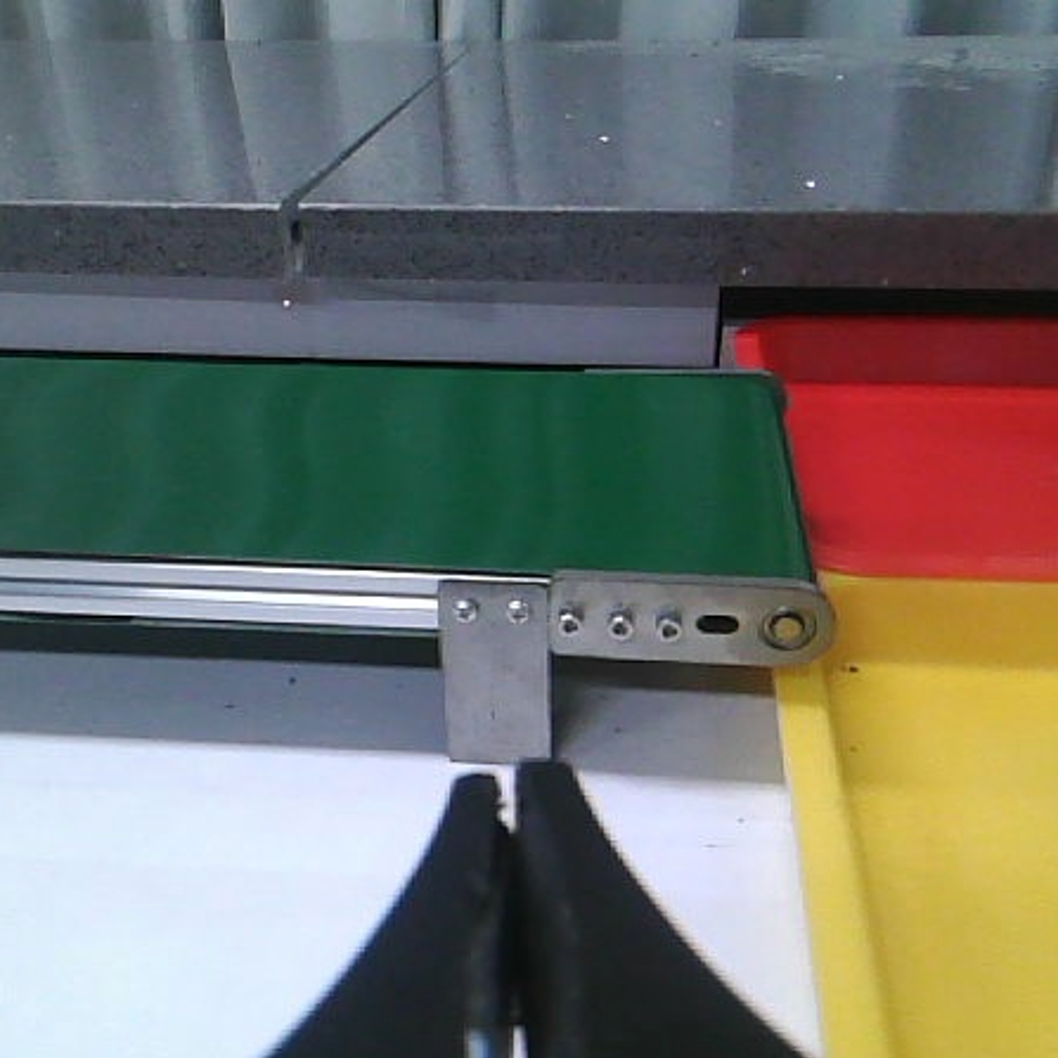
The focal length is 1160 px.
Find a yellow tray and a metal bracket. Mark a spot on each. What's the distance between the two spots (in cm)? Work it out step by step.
Yellow tray: pixel (1026, 763), depth ≈ 36.1 cm
Metal bracket: pixel (495, 626), depth ≈ 34.5 cm
Difference across the image ≈ 16.9 cm
Depth difference = 36.1 - 34.5 = 1.6 cm
Distance = √(difference across the image² + depth difference²) = √(16.9² + 1.6²) = 17.0 cm
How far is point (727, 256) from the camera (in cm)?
58.3
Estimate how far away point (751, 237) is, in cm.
57.6
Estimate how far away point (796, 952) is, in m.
0.306
